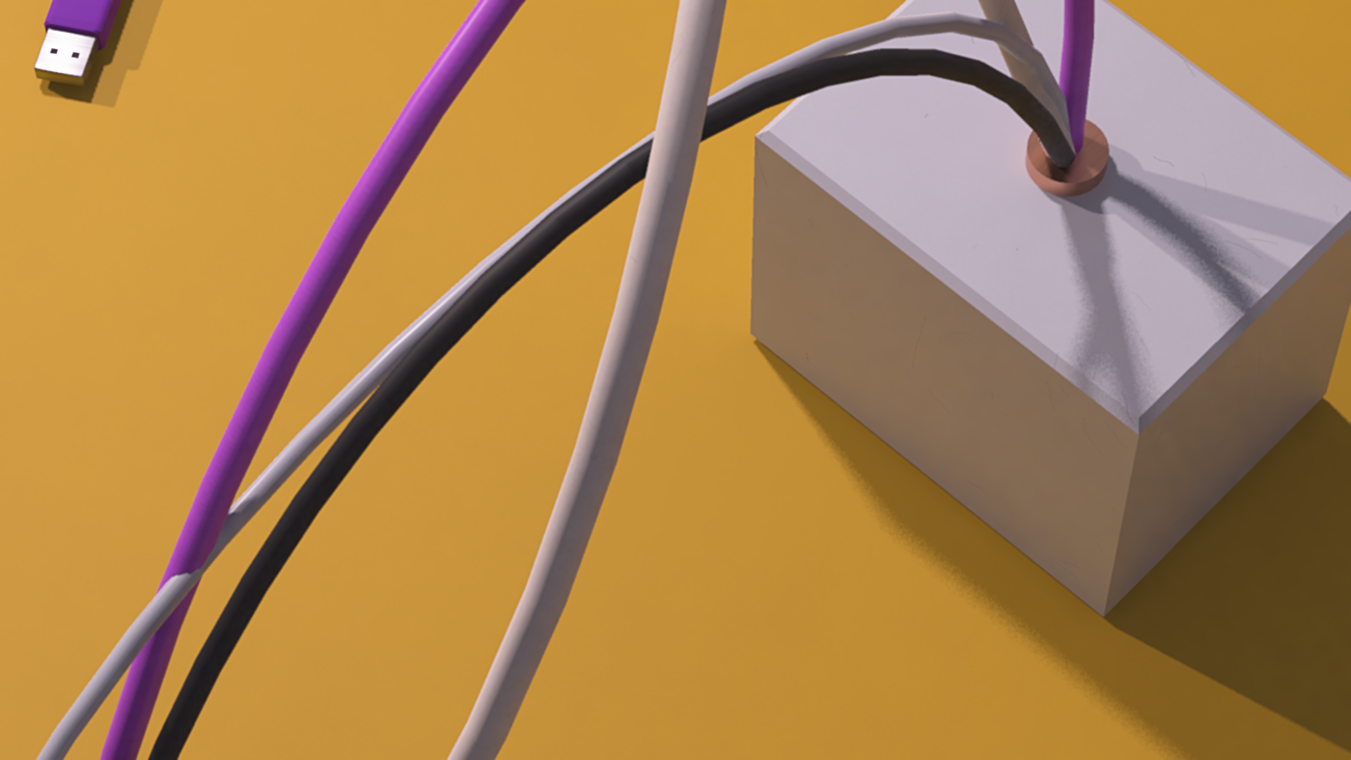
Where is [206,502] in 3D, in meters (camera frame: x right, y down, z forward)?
(-0.079, 0.021, 0.682)

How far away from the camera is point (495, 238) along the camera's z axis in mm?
934

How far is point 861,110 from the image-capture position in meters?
0.849

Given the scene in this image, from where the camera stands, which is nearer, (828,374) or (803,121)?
(803,121)

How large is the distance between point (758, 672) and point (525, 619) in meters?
0.257

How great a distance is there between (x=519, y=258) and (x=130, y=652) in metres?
0.103

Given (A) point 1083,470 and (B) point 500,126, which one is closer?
(A) point 1083,470

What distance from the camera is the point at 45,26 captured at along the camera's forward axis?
957 millimetres

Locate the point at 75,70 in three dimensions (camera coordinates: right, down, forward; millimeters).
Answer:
(-142, -73, 950)

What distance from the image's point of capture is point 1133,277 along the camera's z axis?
82.8 centimetres

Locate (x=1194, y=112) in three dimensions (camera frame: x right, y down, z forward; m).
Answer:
(0.109, -0.057, 0.849)

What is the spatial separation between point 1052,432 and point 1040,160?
0.186 feet

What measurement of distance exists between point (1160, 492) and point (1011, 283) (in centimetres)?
6.1

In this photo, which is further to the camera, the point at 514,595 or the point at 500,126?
the point at 500,126

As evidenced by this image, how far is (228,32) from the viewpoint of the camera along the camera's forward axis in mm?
964

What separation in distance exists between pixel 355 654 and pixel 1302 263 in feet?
0.729

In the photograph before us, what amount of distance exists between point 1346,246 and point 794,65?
0.520ft

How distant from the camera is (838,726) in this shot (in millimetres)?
871

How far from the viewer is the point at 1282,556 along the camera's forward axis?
0.892 metres

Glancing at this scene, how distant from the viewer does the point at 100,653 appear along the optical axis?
88.1cm

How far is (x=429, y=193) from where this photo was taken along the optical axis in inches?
37.03
